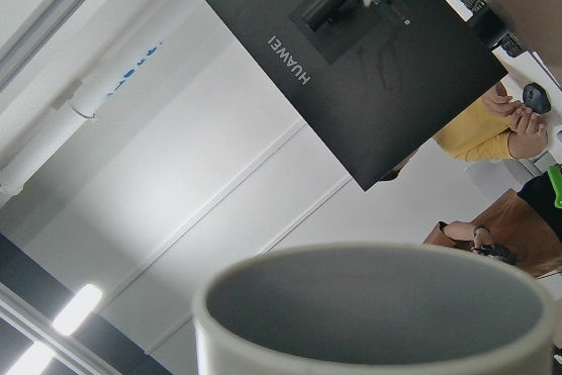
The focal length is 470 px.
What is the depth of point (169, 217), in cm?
279.8
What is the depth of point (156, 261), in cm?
287.0
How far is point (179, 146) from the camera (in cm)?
269.5
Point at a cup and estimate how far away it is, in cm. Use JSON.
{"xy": [340, 336], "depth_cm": 15.1}
